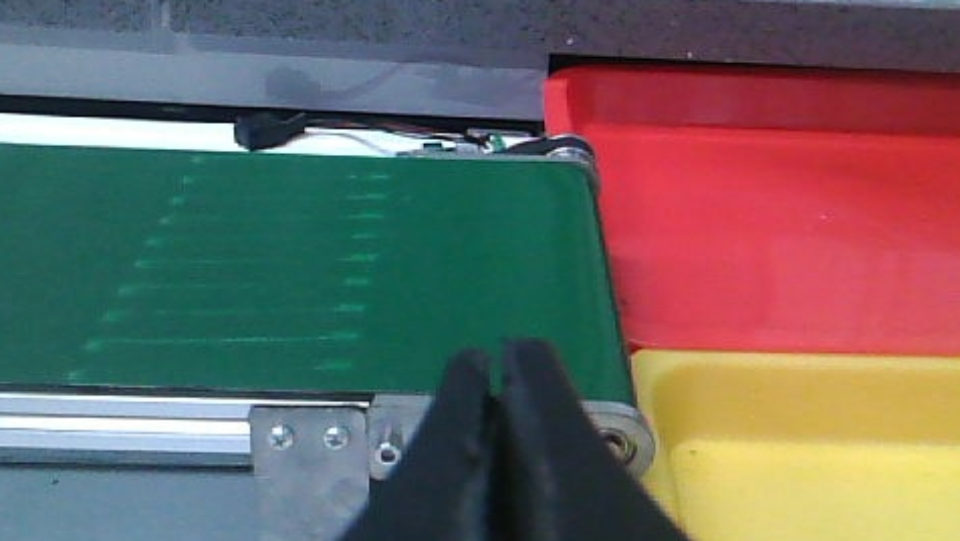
> Is the red tray seen at x=793, y=210 left or right of the robot hand? Format: JSON
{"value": "right"}
> Is the yellow tray seen at x=920, y=507 left or right of the robot hand? Format: JSON
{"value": "right"}
> What is the remaining forward travel for the fingers to reach the yellow tray seen at x=920, y=507? In centimetres, please. Format: JSON
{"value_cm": 17.9}
> From the tips of the fingers, how far forward along the approach axis is the red tray seen at x=793, y=210? In centimetres, please. Format: JSON
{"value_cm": 37.1}
